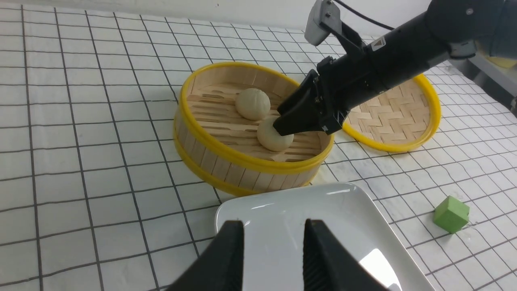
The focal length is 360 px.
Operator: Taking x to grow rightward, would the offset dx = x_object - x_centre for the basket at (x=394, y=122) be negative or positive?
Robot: Positive
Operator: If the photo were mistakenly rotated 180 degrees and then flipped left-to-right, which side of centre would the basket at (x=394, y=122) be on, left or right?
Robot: Right
